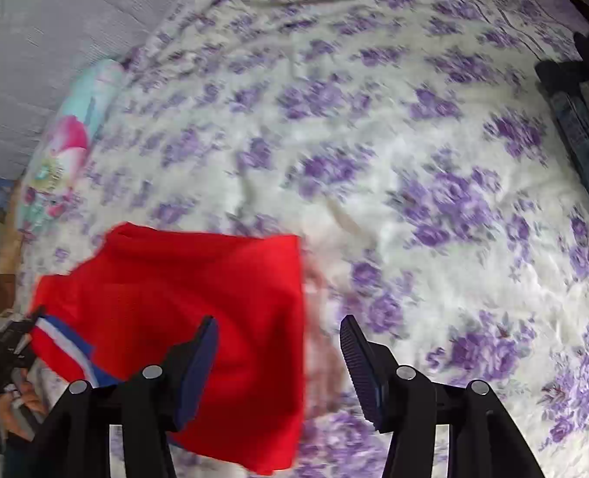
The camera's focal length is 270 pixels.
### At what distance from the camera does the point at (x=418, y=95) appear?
About 18.4 centimetres.

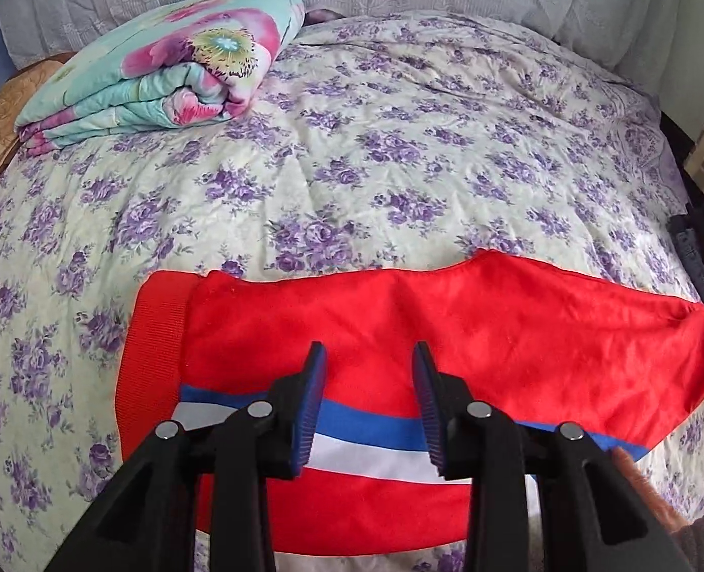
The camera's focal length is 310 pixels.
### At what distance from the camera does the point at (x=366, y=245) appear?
About 24.0 centimetres.

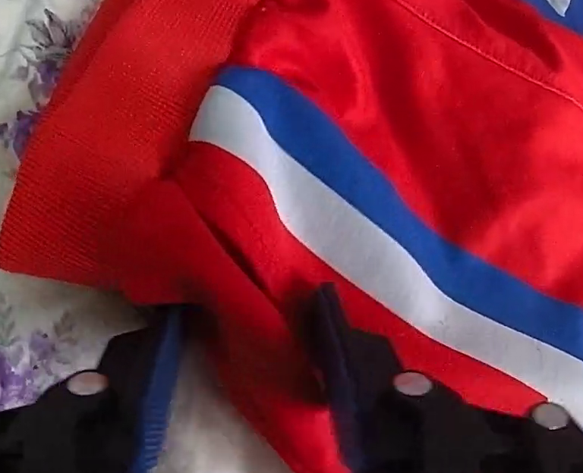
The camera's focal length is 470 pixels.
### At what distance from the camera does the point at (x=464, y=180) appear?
About 15.2 centimetres.

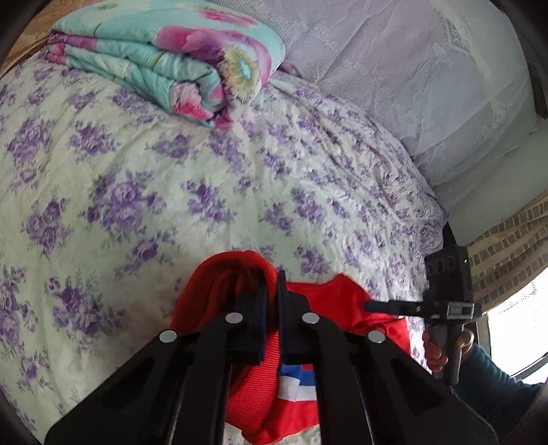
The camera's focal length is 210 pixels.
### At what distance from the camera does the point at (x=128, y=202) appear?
About 14.9 centimetres.

